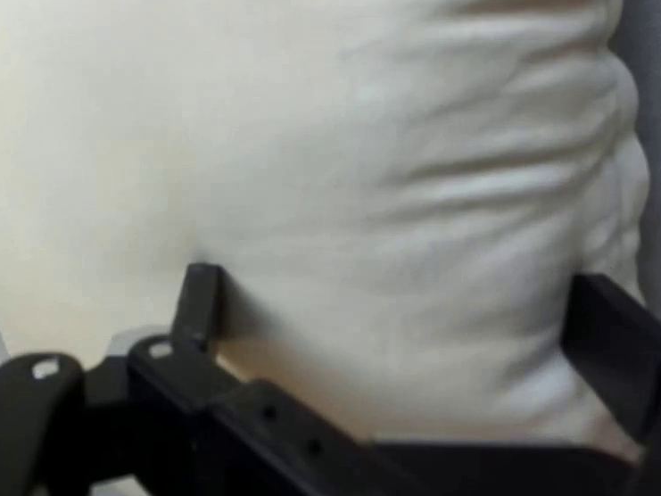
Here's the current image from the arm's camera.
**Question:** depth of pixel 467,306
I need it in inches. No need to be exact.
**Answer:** 6 in

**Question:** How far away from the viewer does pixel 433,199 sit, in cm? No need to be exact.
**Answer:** 14 cm

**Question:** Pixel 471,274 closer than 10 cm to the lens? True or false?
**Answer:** false

